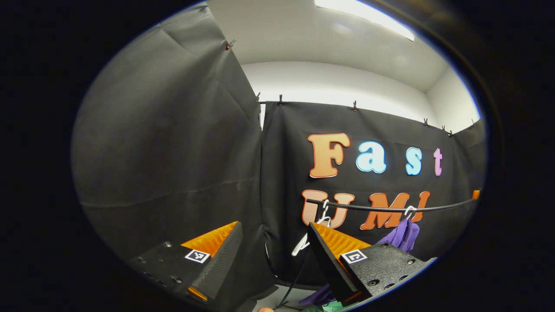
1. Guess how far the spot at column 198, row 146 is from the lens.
Approximately 33.8 centimeters.
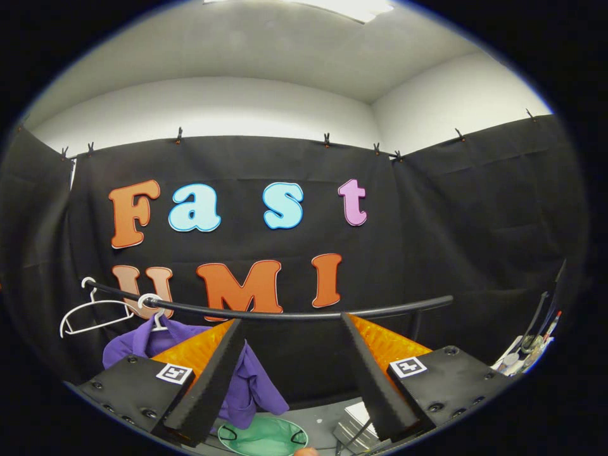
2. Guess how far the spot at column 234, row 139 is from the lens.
Approximately 94.3 centimeters.
